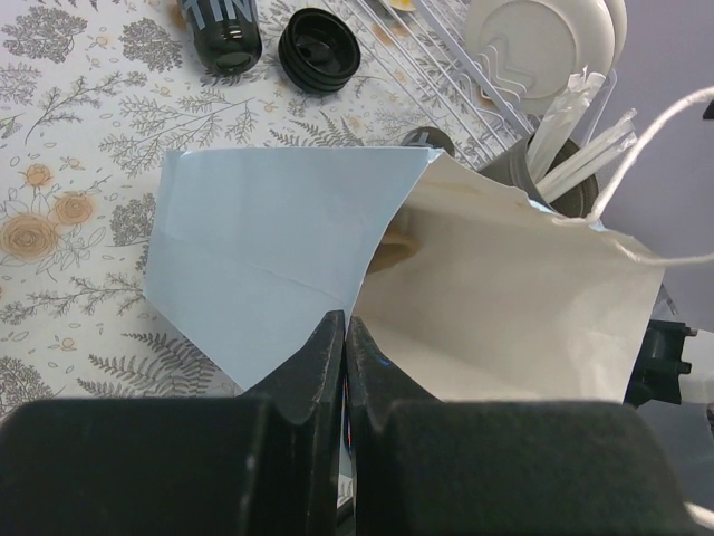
- Across, is the black lid @ (318, 49) bigger than 0.06 metres?
1. No 2. Yes
- 2.
- Find the depth of the black lid @ (318, 49).
1. 0.500 metres 2. 0.880 metres
- 1.
- How far is the bag @ (521, 302) to the black lid @ (318, 49)?
1. 0.212 metres 2. 0.694 metres 3. 0.384 metres
- 3.
- What depth would a depth sensor at the camera report for the bag @ (521, 302)?
1. 0.894 metres 2. 0.273 metres 3. 0.494 metres 4. 0.151 metres
- 2.
